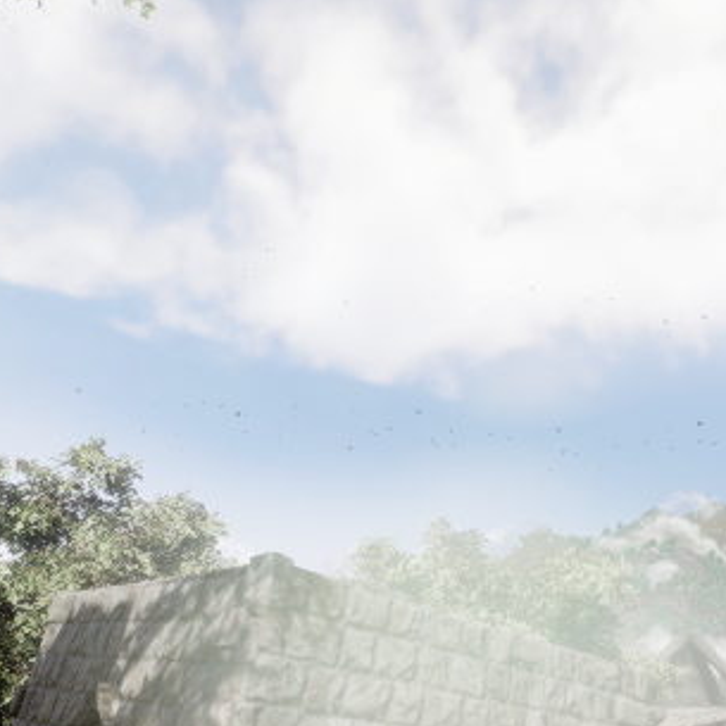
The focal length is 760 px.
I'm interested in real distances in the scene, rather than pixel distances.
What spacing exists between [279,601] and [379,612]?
117 cm

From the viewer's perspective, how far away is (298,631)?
7.07 metres

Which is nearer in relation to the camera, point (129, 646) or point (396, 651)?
point (396, 651)

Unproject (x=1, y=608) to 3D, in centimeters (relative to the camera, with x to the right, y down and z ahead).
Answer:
(-713, 513, 1673)

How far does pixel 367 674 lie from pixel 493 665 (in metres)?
1.76

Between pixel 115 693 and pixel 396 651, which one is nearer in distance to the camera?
pixel 396 651

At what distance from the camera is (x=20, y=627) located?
15.3 metres

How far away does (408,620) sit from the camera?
780cm

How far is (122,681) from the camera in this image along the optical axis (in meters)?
8.63

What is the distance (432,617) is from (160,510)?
38.7 ft

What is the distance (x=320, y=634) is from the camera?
7.19m

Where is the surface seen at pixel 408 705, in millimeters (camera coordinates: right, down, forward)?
(483, 3528, 7508)

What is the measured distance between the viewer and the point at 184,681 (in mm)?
7486

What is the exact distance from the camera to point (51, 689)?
33.7 feet

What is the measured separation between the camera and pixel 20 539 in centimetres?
1628

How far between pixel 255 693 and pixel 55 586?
29.7 feet

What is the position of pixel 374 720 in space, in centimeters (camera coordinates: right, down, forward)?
(14, 353, 725)

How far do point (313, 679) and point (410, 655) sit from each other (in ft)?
3.83

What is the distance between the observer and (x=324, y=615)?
7269 mm

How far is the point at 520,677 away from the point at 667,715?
48.8 ft
